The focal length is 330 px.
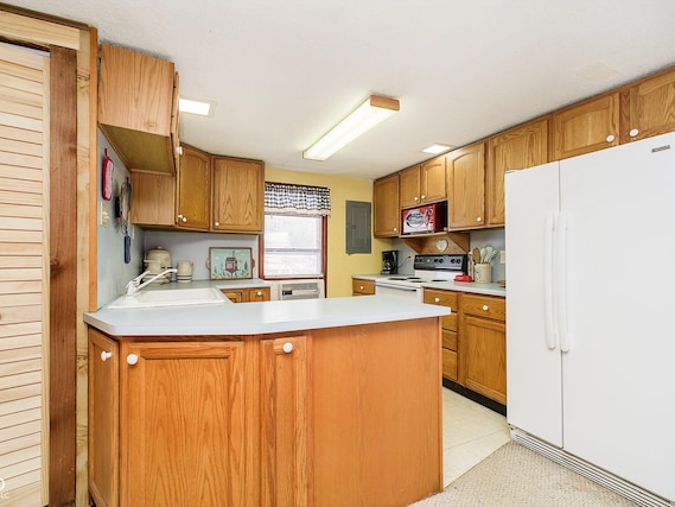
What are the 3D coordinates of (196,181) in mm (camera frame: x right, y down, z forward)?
(-1376, -706, 3265)

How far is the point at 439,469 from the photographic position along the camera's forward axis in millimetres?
1575

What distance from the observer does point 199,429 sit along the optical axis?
1191 mm

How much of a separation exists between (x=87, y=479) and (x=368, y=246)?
3651 mm

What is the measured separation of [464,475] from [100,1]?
9.12 feet

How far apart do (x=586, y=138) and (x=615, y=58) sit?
548 mm

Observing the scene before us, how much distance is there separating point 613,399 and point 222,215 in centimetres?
333

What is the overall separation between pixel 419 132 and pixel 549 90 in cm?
99

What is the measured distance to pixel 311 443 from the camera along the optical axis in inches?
50.2

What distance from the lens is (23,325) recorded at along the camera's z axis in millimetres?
1372

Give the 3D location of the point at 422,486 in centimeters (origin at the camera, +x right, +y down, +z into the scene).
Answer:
(39, 107, 153)

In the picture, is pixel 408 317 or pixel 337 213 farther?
pixel 337 213

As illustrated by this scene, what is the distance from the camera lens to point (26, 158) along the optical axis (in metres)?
1.37

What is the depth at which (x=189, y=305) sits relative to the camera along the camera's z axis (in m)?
1.72

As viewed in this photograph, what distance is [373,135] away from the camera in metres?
2.95

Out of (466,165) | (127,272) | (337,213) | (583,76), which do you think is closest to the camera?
(583,76)

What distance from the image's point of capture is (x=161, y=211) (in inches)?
102

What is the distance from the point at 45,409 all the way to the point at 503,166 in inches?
128

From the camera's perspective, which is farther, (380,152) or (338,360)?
(380,152)

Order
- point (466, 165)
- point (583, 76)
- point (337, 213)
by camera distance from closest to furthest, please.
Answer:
point (583, 76)
point (466, 165)
point (337, 213)

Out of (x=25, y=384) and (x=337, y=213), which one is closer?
(x=25, y=384)

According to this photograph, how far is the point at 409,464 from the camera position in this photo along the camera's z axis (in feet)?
4.88

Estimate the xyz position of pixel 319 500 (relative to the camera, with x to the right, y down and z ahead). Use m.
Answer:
(-0.07, 0.96, 1.30)
